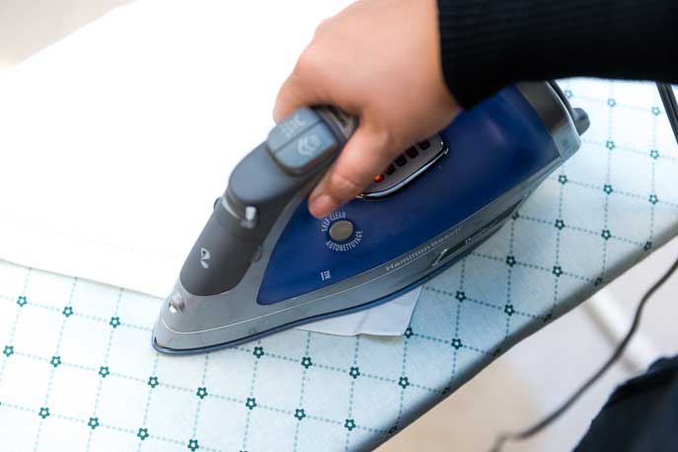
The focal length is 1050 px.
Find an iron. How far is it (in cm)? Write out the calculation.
Pixel: (369, 230)
Endpoints: (156, 325), (585, 114)
Size in the image = sqrt((585 - 156)^2 + (325 - 114)^2) = 478 px
True size ≈ 28.5 cm
Depth = focal length * true size / size in the image = 1050 * 28.5 / 478 = 62.6 cm
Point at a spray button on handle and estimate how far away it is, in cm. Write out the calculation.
Pixel: (306, 150)
Endpoints: (278, 164), (334, 135)
Size in the image = sqrt((334 - 278)^2 + (164 - 135)^2) = 63 px
True size ≈ 3.1 cm
Depth = focal length * true size / size in the image = 1050 * 3.1 / 63 = 51.7 cm
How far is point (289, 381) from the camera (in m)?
0.678
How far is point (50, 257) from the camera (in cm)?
68.2
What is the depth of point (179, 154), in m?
0.711
